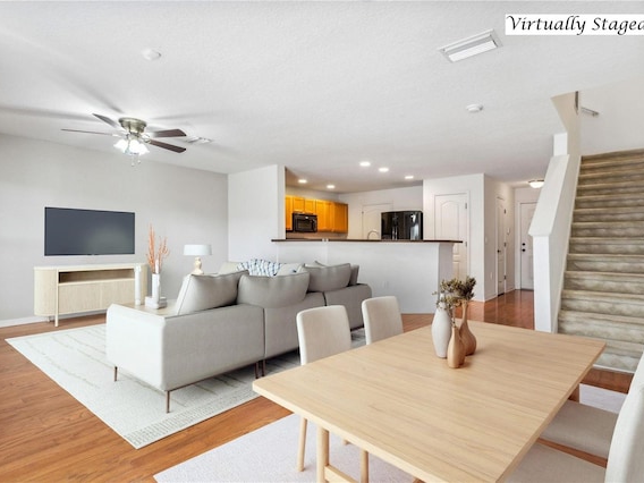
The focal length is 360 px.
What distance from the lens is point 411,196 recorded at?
8.87 meters

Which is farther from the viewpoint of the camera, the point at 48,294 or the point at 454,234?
the point at 454,234

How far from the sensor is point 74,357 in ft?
12.0

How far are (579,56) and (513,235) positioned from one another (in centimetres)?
654

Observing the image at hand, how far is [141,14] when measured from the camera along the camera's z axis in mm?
2194

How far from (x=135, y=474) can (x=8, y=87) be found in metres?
3.57

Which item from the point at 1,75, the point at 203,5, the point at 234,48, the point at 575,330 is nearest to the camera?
the point at 203,5

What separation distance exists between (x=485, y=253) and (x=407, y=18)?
5.75m

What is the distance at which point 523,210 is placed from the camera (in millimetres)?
8507

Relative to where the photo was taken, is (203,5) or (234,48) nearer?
(203,5)

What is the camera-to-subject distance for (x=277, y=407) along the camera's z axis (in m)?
2.58

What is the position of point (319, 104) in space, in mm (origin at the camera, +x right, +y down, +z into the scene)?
(-28, -1385, 3625)

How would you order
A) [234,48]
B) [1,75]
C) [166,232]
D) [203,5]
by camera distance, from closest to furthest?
1. [203,5]
2. [234,48]
3. [1,75]
4. [166,232]

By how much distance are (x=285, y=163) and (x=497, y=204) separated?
15.3ft

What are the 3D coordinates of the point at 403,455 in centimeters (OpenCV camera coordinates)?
(20, 53, 88)

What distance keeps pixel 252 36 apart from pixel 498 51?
5.77 feet

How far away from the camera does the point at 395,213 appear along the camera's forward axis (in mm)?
8156

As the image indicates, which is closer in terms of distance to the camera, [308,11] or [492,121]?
[308,11]

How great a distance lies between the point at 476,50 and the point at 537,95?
1.22 m

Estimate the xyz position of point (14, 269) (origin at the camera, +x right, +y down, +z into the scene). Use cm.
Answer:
(-426, 38, 495)

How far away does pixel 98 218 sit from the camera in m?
5.70

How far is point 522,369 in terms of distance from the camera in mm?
1475

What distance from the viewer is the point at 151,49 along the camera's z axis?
2.59 m
